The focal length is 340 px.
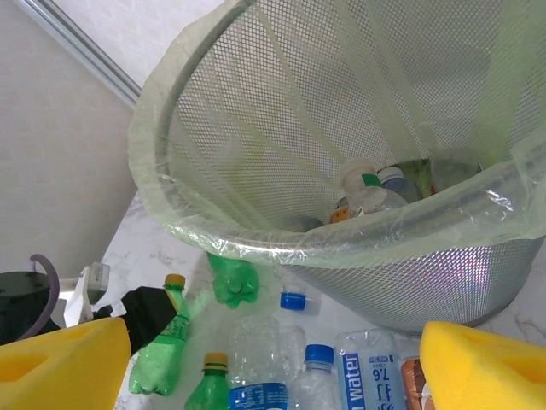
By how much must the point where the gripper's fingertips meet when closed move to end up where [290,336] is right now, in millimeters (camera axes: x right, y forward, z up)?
(21, 317, -122)

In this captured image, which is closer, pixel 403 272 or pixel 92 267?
pixel 403 272

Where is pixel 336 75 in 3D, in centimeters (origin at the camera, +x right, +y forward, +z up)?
(6.3, 33.1, 13.1)

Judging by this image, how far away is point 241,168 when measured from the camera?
0.304 m

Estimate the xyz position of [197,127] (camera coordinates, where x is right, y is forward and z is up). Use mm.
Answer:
(-59, 262, 63)

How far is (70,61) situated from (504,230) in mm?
840

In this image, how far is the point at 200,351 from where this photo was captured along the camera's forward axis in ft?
1.517

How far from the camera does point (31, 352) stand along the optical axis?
0.071 meters

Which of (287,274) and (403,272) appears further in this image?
(287,274)

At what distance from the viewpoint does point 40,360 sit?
0.070m

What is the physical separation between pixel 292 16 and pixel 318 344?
31.7 cm

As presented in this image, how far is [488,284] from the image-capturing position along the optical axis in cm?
22.3

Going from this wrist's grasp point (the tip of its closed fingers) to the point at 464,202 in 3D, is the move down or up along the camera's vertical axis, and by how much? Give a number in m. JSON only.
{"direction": "up", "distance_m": 0.038}

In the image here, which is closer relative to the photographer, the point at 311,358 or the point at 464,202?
the point at 464,202

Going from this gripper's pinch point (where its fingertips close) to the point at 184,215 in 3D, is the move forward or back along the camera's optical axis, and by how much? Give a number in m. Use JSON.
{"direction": "forward", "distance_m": 0.073}

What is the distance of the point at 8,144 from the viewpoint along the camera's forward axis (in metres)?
0.611

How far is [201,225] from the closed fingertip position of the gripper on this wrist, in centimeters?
7.6

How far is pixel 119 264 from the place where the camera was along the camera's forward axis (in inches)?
25.60

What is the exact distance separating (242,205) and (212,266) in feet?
0.676

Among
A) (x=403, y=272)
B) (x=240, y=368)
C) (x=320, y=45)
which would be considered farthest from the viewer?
(x=240, y=368)

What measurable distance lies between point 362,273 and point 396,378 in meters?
0.171

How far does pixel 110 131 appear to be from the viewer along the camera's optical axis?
2.557ft

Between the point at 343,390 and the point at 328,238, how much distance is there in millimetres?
241

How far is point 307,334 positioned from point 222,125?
0.265 meters

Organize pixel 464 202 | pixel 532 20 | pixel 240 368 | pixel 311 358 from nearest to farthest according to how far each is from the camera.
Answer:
1. pixel 464 202
2. pixel 532 20
3. pixel 311 358
4. pixel 240 368

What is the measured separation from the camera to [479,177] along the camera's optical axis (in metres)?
0.106

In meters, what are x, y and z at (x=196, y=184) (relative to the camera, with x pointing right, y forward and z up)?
(-0.050, 0.221, 0.015)
